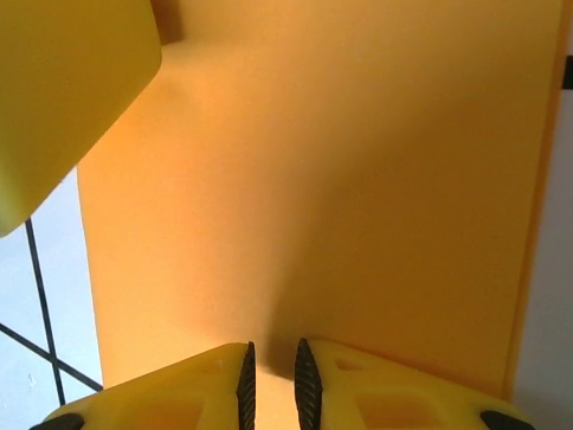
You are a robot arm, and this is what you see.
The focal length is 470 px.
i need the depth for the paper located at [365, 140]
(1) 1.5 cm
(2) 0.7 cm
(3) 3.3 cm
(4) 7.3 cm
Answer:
4
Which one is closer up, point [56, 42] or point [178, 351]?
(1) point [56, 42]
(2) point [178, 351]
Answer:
1
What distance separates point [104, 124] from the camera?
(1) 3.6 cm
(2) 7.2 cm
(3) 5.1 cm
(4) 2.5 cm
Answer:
2
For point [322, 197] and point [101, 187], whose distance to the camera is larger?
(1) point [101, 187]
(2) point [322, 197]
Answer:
1
